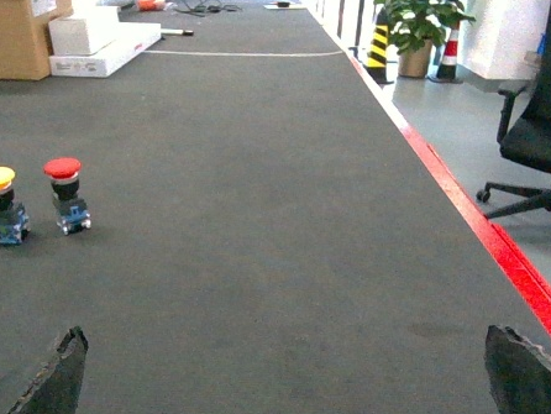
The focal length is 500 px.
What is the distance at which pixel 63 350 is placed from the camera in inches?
3.36

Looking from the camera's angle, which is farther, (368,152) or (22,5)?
(22,5)

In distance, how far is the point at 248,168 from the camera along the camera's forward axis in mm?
745

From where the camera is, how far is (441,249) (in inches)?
22.22

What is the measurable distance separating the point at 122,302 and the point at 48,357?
1.240 ft

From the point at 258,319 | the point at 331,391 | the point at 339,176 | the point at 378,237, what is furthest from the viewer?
the point at 339,176

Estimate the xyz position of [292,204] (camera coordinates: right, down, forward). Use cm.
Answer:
(2.0, -0.2, 64.4)

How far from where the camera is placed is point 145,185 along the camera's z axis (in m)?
0.67

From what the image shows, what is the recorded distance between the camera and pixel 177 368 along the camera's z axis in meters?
0.37

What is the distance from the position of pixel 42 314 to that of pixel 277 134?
551mm

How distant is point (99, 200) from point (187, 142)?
0.799 feet

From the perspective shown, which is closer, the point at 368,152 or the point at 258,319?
the point at 258,319

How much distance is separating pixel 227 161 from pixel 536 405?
697 millimetres

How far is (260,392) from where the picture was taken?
36.0 cm

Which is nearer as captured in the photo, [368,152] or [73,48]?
[368,152]

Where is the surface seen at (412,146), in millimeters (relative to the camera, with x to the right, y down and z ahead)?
(226, -100, 856)

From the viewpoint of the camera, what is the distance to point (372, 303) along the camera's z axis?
465mm

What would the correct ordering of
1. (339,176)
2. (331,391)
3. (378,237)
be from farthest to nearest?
(339,176)
(378,237)
(331,391)

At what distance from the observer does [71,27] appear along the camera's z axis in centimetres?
113.6

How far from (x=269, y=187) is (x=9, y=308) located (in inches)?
14.55

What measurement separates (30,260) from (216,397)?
265mm

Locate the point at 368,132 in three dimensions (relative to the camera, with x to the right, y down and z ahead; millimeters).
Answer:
(163, -130, 904)

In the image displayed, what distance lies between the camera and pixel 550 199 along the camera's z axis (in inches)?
85.74
